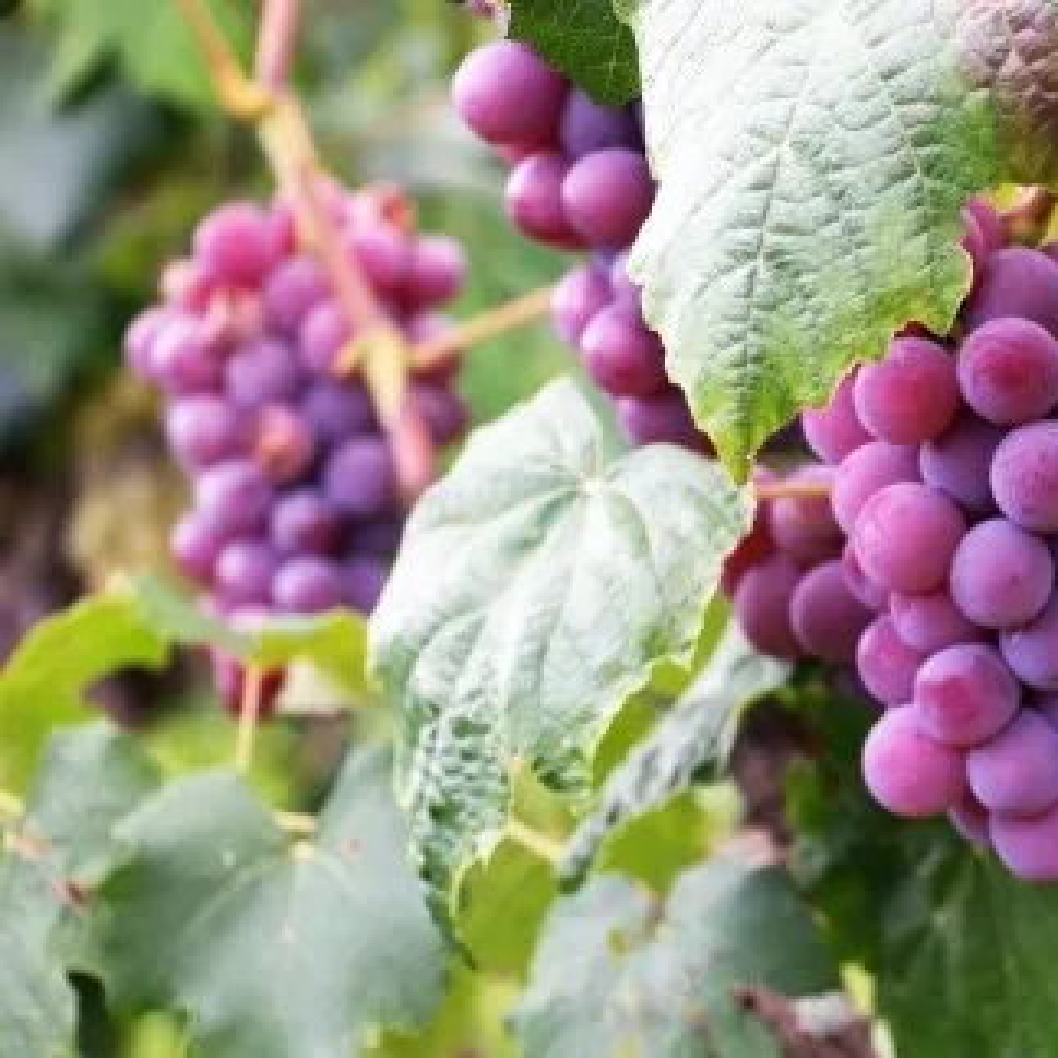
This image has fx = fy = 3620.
Please, the length of the green leaf @ x=535, y=610?
=> 0.09 meters.
What is the Euclidean distance between the green leaf @ x=535, y=610 and the twig @ x=483, y=329?
=> 0.27 meters.
please estimate depth for the twig @ x=483, y=329
=> 0.89 meters.
distance camera the small grape bunch @ x=1026, y=538
=> 0.61 meters.
